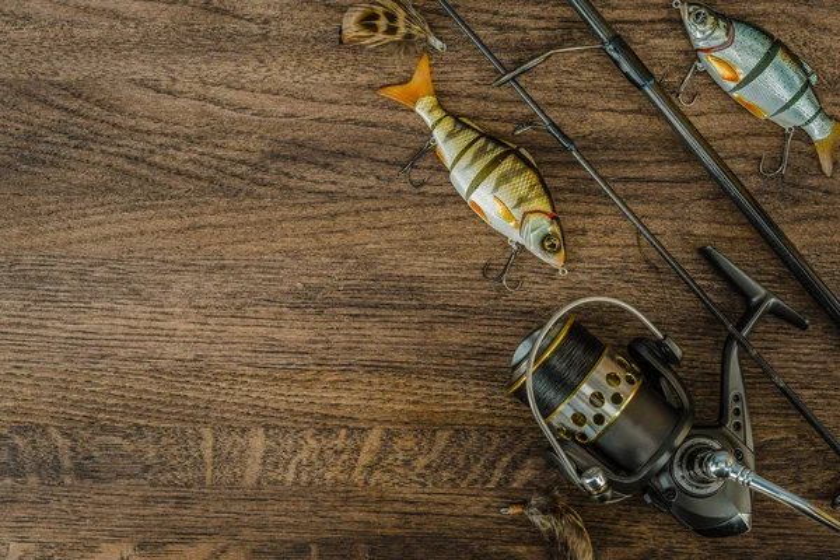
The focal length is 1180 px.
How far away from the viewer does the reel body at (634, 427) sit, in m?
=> About 0.486 meters from the camera.
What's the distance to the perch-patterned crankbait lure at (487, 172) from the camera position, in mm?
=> About 489 millimeters.
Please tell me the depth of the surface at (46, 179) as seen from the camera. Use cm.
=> I'd estimate 51.7 centimeters.
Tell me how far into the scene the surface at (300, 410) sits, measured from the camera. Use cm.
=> 52.1 centimeters, roughly.
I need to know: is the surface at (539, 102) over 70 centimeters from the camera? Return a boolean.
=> False
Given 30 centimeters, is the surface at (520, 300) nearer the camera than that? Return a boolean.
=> False
